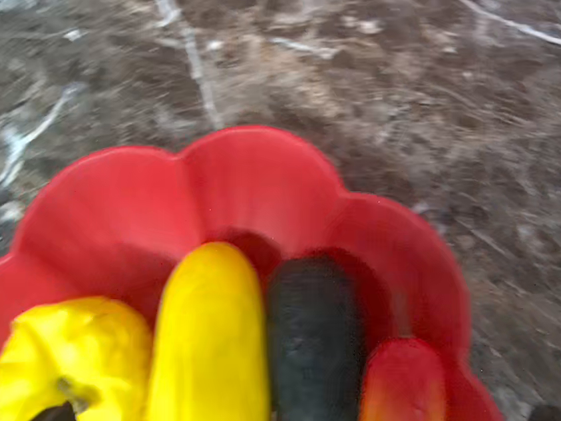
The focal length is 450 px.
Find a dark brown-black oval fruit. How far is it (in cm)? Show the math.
Location: (313, 308)
Opposite edges: (270, 376), (362, 368)
Apparent size = sqrt((362 - 270)^2 + (376 - 368)^2) = 92 px
True size: about 4.0 cm
Distance = focal length * true size / apparent size = 450 * 4.0 / 92 = 19.6 cm
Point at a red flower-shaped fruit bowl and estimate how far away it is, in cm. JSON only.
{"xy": [251, 189], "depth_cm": 24.3}
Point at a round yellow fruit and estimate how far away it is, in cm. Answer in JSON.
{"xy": [78, 348], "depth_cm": 17.8}
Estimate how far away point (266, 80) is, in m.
0.300
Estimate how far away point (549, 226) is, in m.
0.263
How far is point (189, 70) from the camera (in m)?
0.303
